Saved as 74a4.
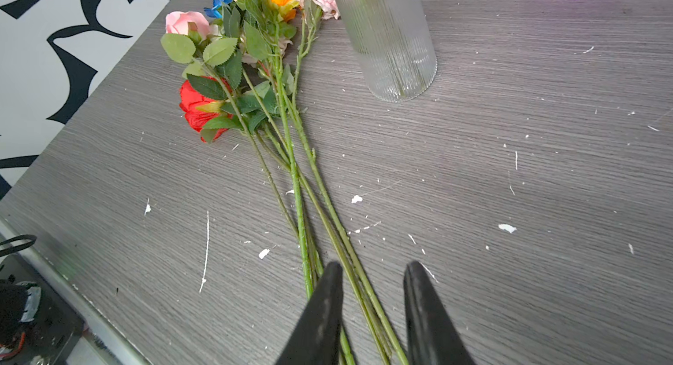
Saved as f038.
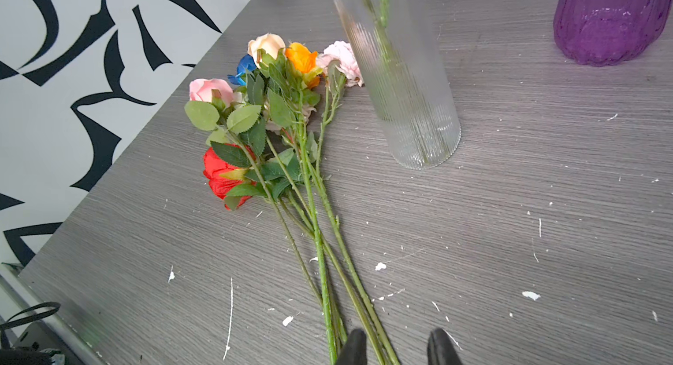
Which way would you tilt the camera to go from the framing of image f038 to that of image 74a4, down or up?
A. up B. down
B.

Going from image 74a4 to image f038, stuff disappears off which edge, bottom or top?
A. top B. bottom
B.

